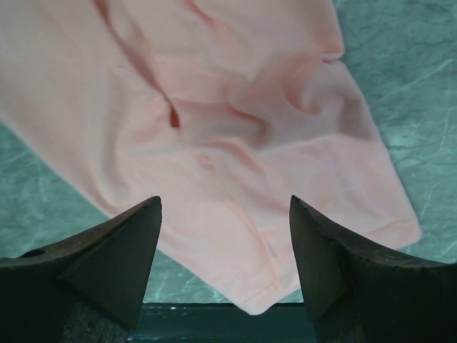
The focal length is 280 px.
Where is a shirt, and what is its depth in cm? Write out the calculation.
Pixel: (235, 143)
Edge pixels: (40, 157), (389, 157)
Apparent size = 389 - 40 = 349 px
True size: about 26.8 cm
Distance from the camera = focal length * true size / apparent size = 280 * 26.8 / 349 = 21.5 cm
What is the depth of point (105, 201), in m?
0.237
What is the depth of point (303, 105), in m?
0.191
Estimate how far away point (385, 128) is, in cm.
20.0
